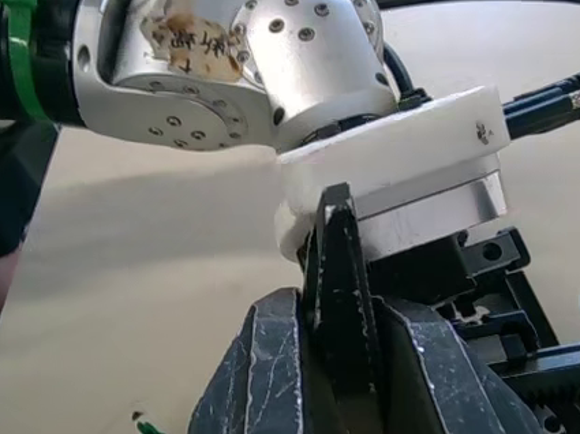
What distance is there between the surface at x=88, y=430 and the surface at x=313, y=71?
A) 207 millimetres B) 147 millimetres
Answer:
B
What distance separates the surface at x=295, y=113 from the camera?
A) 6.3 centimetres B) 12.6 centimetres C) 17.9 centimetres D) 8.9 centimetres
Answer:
C
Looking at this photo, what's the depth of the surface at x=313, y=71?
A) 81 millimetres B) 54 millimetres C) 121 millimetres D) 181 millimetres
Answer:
D
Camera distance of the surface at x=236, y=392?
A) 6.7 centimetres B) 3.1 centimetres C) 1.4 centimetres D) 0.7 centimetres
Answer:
A
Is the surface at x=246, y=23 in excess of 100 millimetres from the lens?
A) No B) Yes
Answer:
B
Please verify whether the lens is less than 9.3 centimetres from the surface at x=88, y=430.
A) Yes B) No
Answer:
B
